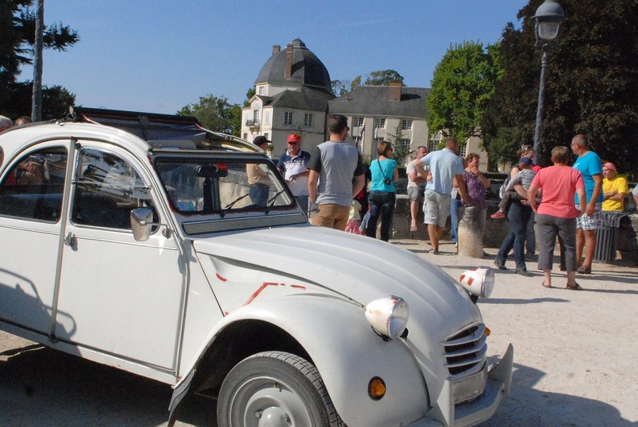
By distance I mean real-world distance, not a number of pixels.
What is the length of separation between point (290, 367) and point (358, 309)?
1.51 ft

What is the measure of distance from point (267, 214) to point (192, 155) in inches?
26.7

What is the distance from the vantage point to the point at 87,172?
4.50m

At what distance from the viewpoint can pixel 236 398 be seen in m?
3.61

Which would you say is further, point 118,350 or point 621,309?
point 621,309

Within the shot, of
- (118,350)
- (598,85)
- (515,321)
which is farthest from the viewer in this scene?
(598,85)

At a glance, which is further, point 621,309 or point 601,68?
point 601,68

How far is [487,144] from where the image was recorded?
59.8 m

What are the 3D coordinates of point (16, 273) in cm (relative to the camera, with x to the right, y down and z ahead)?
(-207, 41, 470)

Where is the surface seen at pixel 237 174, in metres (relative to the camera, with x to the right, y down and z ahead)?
(-0.56, -0.27, 4.74)

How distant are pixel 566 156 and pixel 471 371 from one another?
5875 mm

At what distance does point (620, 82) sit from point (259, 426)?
108 feet

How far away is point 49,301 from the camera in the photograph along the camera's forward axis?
4505 mm

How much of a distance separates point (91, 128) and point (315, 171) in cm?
337

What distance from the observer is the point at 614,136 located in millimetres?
32898

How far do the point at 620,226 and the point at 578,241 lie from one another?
1819mm

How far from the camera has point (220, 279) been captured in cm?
388

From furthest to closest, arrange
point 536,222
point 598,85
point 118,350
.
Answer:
point 598,85 → point 536,222 → point 118,350

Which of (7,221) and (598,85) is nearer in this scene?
(7,221)

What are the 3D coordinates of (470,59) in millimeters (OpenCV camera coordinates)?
(15950, -16194, 73484)

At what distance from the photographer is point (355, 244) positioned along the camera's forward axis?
437 cm

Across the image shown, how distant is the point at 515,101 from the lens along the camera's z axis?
38.1 m

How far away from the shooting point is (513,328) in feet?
22.5
